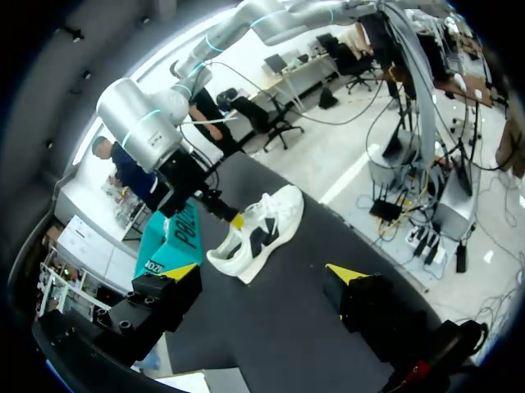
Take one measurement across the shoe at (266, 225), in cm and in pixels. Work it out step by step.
Physical span ≈ 27.5 cm
Edges: (222, 273), (300, 190)
Apparent span = √((300 − 222)² + (273 − 190)²) = 114 px
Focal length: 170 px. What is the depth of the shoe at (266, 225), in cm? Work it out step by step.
Depth = focal length × physical span ÷ apparent span = 170 × 27.5 ÷ 114 = 41.0 cm
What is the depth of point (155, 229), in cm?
83.3
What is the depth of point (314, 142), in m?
2.03
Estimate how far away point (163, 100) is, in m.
0.27
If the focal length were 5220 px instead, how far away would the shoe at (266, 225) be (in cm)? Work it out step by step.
Depth = focal length × physical span ÷ apparent span = 5220 × 27.5 ÷ 114 = 1259.2 cm
